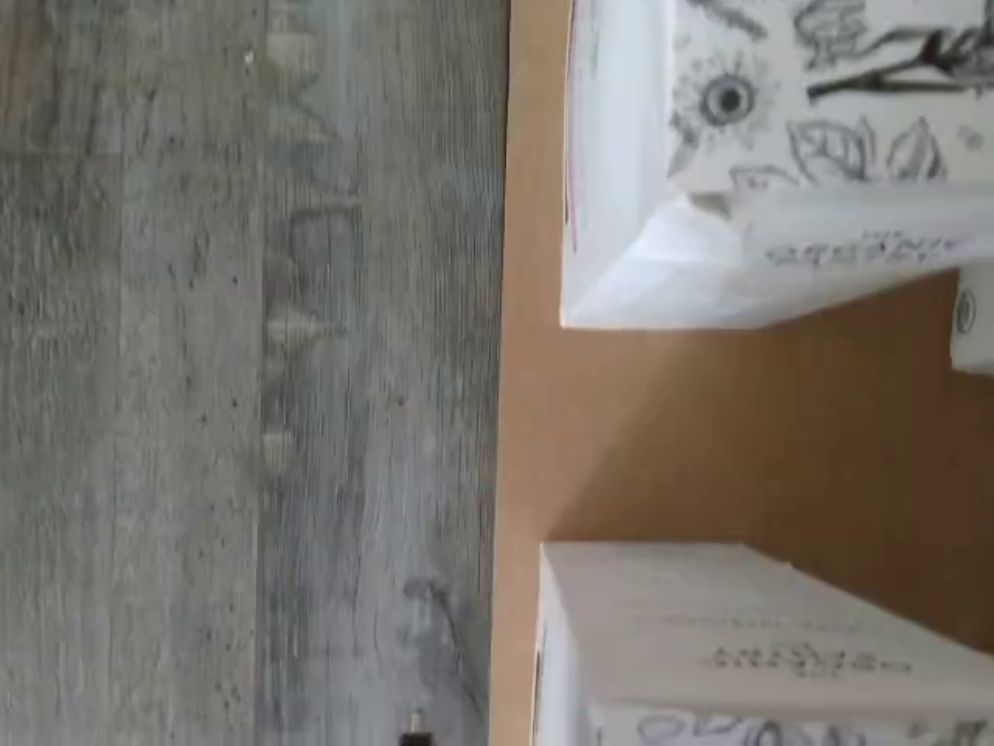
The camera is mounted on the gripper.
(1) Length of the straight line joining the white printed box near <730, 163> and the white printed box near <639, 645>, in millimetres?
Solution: 77 mm
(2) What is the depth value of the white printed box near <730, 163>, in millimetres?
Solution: 121 mm
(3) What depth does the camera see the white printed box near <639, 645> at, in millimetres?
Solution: 151 mm
